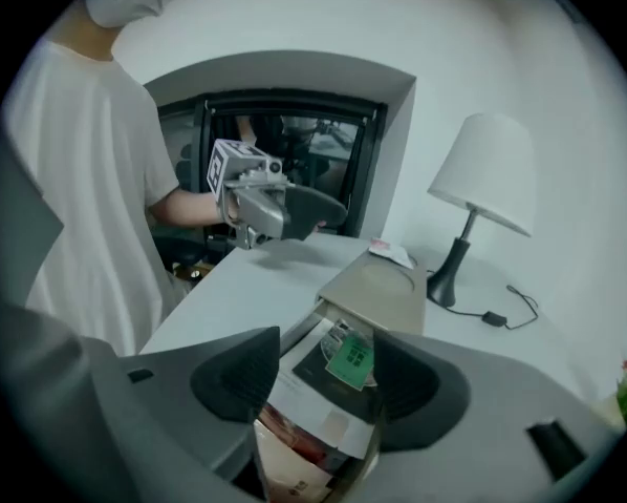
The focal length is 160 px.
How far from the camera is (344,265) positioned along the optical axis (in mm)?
366

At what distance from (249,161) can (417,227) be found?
23.03 inches

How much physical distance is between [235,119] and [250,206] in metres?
1.124

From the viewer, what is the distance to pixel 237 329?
0.181 meters

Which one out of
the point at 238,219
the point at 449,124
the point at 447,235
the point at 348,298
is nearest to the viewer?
the point at 348,298

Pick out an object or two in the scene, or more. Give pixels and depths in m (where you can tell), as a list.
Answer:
- green packet [353, 358]: 0.135 m
- brown-red packet [300, 448]

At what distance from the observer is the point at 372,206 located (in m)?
0.681

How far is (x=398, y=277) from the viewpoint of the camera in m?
0.216

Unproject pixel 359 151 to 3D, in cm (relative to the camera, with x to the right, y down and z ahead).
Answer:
(22.1, -49.4, 68.7)

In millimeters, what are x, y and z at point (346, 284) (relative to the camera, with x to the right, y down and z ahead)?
(40, 40, 188)

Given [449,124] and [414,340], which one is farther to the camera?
[449,124]

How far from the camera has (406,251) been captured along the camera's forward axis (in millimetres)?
306

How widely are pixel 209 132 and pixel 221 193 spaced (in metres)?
0.859

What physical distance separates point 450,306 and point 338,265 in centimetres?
26.5

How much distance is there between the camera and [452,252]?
0.254m

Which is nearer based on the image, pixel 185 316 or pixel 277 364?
pixel 277 364

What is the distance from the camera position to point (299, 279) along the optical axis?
11.59 inches

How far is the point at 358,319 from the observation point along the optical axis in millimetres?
150
